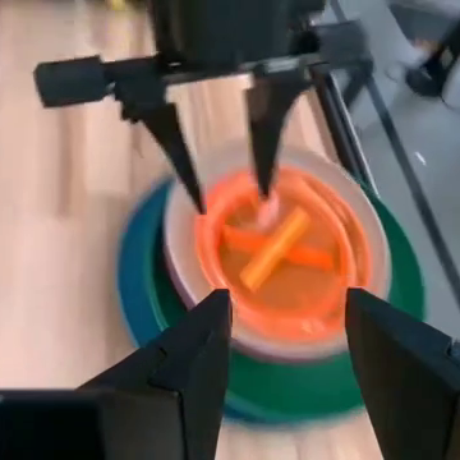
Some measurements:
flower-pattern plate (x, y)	not found
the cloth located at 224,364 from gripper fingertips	not in view
